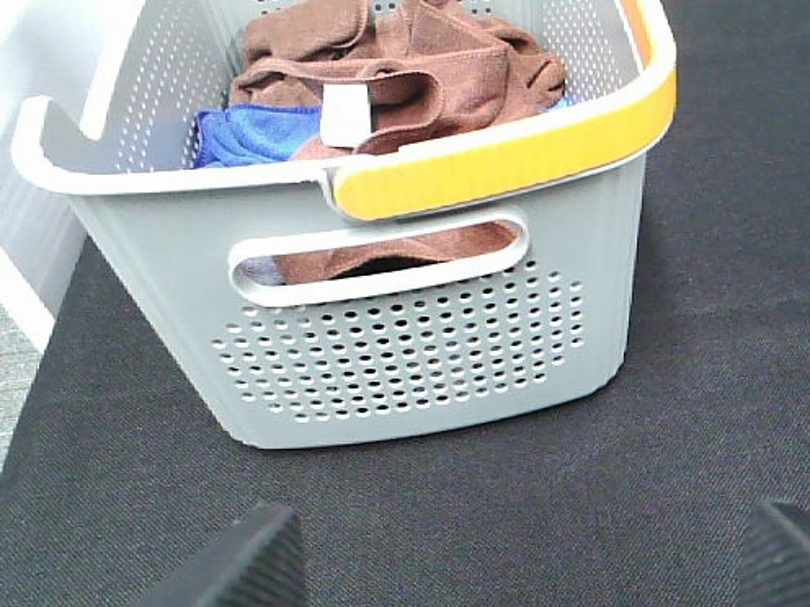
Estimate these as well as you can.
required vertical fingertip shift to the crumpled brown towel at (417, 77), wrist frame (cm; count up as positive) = +5.3
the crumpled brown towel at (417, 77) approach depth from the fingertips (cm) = 39.1
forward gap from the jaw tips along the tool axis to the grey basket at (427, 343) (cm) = 25.4
